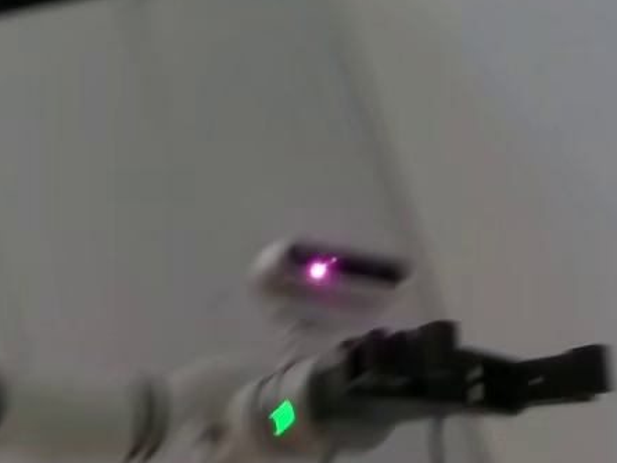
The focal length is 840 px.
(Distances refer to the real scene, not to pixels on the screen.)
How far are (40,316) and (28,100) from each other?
0.967 ft

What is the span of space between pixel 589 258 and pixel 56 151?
27.40 inches

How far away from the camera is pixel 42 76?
114.4 centimetres

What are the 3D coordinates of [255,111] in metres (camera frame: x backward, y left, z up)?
(-1.171, 0.074, 0.168)

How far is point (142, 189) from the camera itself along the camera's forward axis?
1134mm

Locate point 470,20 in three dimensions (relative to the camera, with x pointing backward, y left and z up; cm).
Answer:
(-96.3, -18.6, 24.3)

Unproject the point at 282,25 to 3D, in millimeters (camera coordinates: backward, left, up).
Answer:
(-1199, 38, 296)

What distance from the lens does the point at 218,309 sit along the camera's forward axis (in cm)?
111.7

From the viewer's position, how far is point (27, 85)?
114.0cm

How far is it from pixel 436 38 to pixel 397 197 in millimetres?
235

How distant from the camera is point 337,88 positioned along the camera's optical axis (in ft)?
3.903

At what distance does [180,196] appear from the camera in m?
1.138

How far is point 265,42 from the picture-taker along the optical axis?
1.192 m

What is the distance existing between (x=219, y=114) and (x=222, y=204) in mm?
129

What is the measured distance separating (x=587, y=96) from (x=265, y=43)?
51.8 centimetres

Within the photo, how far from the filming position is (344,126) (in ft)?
3.873

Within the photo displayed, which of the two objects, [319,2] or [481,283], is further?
[319,2]

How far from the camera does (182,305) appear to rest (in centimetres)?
111.2

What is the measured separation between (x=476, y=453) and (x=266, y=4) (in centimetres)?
67.5
